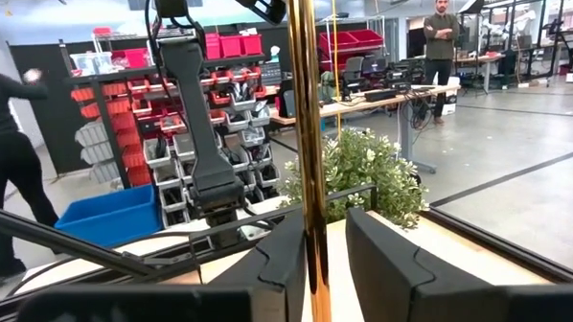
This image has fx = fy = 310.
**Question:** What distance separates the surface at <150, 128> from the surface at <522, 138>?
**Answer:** I get 377.9 cm.

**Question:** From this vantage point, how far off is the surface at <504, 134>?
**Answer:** About 359.2 cm.

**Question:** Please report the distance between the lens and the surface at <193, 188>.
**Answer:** The surface at <193, 188> sits about 52.7 cm away.

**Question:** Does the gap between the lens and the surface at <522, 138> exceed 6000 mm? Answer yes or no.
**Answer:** no

